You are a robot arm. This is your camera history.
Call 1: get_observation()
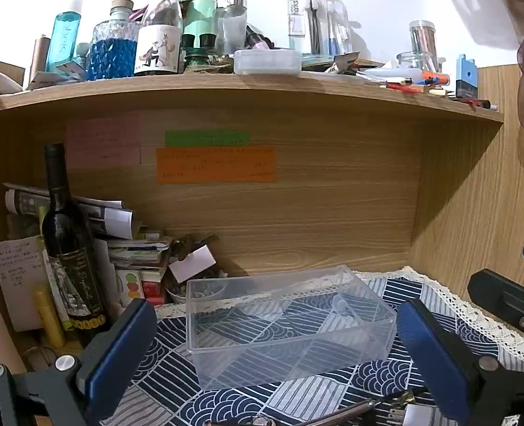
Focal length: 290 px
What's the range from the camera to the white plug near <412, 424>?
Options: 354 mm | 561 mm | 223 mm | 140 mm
223 mm
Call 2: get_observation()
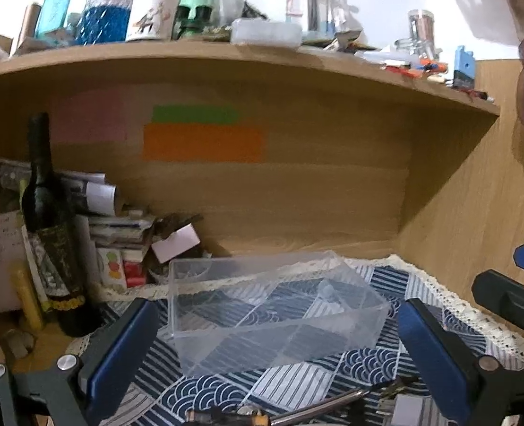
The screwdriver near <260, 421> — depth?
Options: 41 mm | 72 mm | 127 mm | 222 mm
222 mm
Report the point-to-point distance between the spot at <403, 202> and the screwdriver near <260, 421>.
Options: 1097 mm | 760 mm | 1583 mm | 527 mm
527 mm
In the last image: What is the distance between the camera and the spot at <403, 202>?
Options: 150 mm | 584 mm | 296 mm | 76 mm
584 mm
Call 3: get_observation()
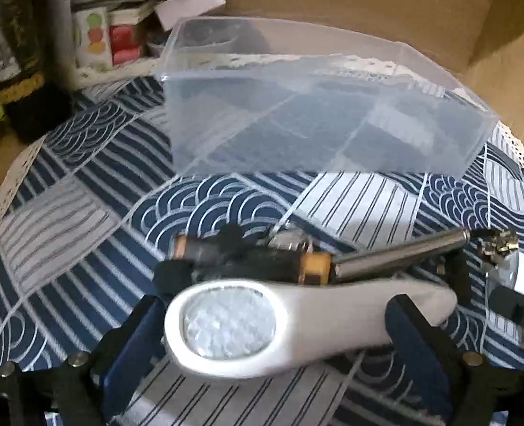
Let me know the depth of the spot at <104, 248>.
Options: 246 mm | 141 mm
141 mm
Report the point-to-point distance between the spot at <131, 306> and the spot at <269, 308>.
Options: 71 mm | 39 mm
71 mm
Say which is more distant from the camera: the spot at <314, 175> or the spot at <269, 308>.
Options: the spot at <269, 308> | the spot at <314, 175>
the spot at <314, 175>
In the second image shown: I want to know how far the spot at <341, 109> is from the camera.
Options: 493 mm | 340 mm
493 mm
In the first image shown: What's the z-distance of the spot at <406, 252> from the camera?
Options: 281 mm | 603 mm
603 mm
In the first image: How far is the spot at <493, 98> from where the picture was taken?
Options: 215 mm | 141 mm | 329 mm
329 mm
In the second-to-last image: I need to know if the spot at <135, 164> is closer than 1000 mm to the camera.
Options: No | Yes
Yes
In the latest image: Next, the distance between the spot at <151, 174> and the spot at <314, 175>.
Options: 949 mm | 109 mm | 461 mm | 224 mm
109 mm
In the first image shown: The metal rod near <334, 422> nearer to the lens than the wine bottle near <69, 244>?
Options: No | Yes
Yes
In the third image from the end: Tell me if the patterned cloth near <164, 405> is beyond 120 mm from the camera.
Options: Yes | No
Yes
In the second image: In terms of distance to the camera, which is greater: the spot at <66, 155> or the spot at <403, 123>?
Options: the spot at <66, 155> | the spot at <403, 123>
the spot at <403, 123>
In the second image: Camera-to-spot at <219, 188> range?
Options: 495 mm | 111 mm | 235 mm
495 mm
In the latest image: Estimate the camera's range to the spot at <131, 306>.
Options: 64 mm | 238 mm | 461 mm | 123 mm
123 mm
